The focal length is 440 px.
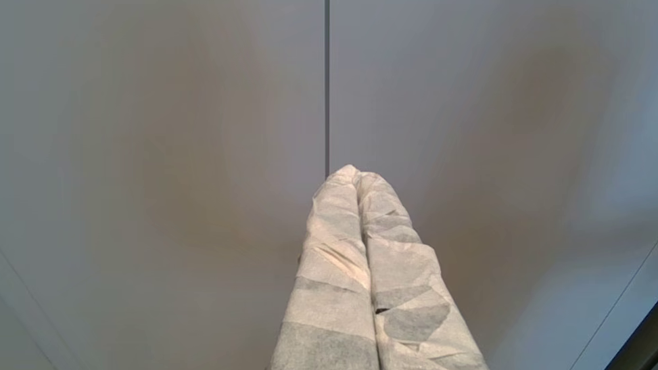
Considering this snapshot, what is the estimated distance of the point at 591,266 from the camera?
1.990 feet

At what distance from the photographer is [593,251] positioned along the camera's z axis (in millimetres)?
602

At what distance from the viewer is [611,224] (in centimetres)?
57.7

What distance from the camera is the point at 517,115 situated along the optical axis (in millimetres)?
434
